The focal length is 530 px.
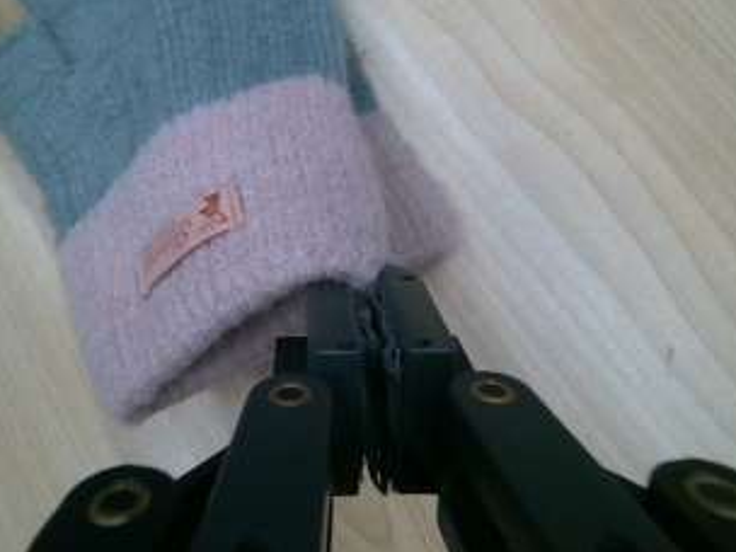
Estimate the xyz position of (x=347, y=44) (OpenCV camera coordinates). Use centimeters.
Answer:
(-0.7, -7.9, 17.8)

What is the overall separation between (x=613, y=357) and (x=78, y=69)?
0.633 ft

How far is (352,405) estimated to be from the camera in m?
0.08

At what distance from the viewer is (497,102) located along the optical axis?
18.0 centimetres

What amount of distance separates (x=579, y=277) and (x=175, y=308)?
0.12 meters

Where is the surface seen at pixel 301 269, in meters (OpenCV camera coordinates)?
(-0.013, -0.001, 0.101)

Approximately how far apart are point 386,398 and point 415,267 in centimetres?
8.8

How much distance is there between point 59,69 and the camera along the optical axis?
16.4 cm

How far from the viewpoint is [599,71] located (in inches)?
7.26

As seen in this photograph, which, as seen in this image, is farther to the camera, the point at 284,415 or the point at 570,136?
the point at 570,136

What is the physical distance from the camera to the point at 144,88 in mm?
152

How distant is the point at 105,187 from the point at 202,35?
0.05 meters

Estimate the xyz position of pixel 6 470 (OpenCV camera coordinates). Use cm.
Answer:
(-11.1, 6.0, 15.1)

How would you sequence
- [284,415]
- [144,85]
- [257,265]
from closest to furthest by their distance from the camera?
[284,415]
[257,265]
[144,85]

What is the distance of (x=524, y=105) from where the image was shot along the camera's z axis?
0.18 meters

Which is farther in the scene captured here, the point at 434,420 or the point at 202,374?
the point at 202,374

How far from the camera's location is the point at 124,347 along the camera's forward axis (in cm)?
11.4

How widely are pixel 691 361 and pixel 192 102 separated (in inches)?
6.60

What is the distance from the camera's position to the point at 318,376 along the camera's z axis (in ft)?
0.25

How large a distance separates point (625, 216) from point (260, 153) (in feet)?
0.39

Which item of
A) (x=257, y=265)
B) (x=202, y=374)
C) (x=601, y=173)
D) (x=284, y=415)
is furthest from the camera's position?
(x=601, y=173)

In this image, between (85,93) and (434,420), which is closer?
(434,420)

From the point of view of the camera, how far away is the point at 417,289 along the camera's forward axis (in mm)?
99
